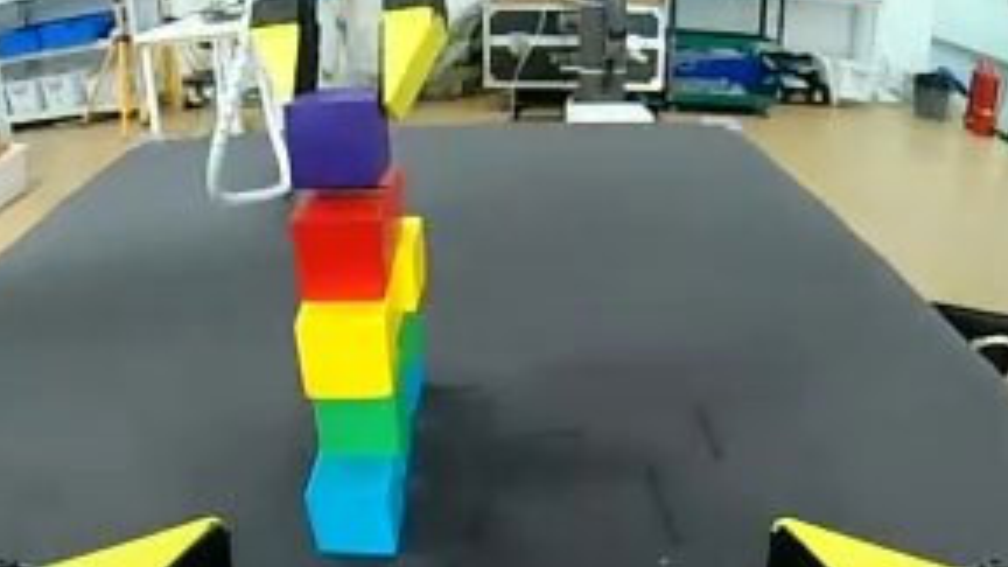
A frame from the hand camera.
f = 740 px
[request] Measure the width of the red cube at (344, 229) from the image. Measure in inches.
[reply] ~1.4 inches
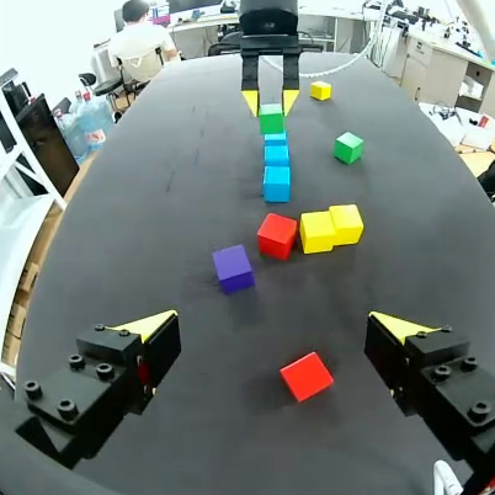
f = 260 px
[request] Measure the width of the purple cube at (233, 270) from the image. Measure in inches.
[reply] ~1.2 inches
